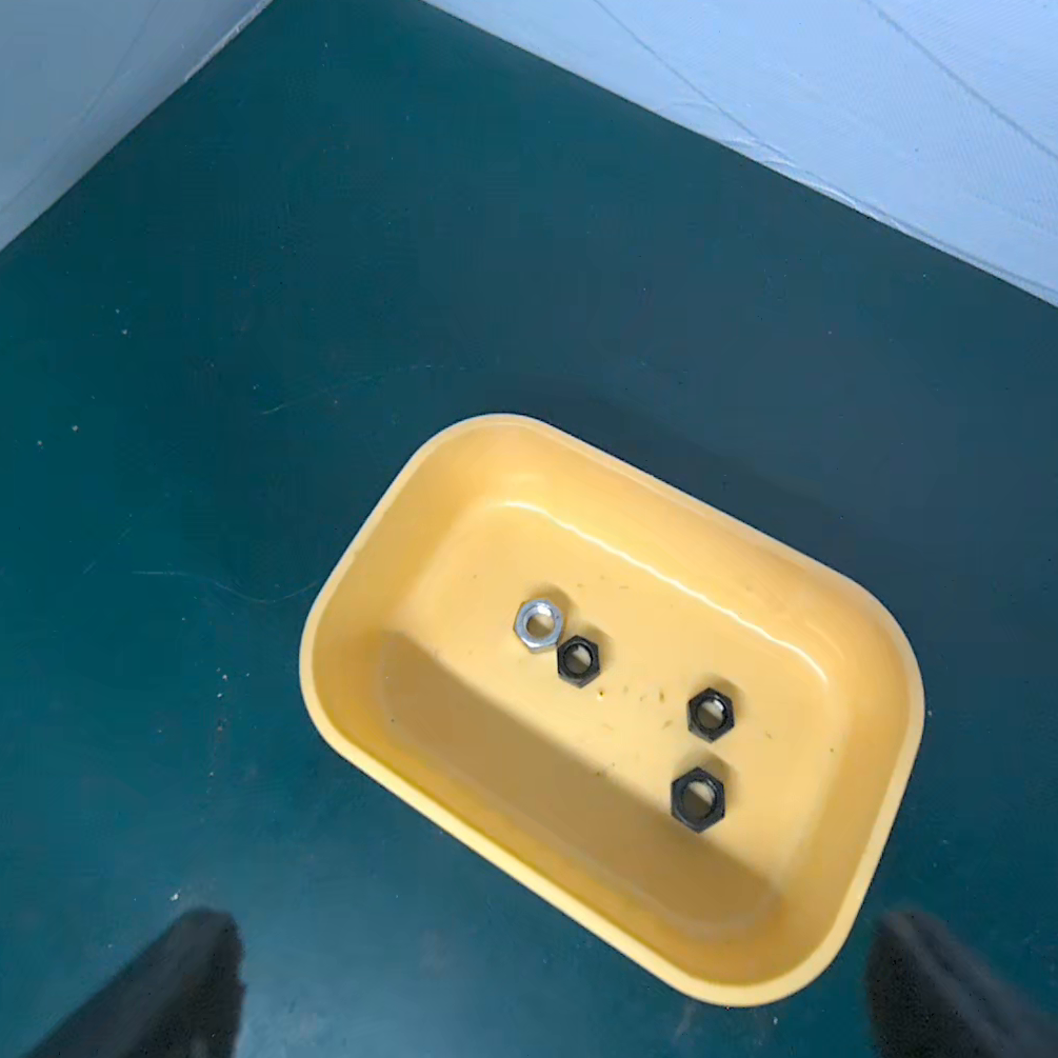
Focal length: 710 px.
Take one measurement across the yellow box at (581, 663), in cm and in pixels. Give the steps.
Real size ≈ 24.9 cm
Edge pixels: (366, 520), (877, 860)
Size in the image = √((877 - 366)² + (860 - 520)²) = 614 px
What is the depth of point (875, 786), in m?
0.291
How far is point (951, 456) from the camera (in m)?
0.399
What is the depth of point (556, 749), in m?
0.351
